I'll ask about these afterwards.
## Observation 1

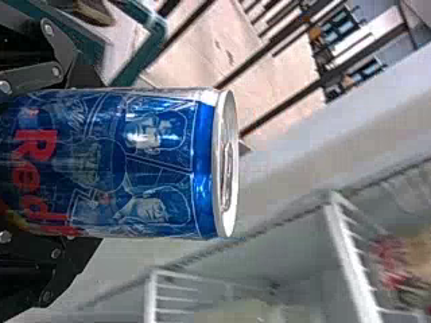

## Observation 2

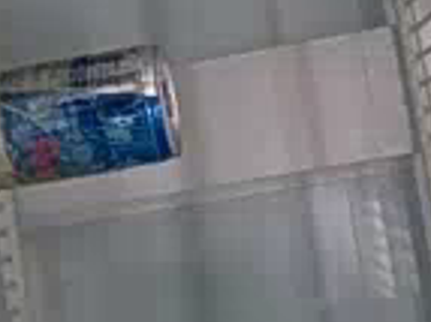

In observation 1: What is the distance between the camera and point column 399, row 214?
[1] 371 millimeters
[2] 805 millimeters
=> 1
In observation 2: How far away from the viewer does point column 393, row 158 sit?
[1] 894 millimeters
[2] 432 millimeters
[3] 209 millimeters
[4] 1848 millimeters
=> 2
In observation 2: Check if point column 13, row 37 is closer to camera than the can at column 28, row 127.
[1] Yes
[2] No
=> 2
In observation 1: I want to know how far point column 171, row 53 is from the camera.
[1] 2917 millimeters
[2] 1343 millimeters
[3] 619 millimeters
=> 2
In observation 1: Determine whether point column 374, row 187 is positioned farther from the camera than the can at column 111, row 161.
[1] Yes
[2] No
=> 1
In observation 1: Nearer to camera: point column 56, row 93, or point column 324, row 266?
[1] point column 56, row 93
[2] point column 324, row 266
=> 1
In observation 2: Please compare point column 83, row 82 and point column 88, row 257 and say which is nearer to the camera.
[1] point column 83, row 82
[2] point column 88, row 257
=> 1
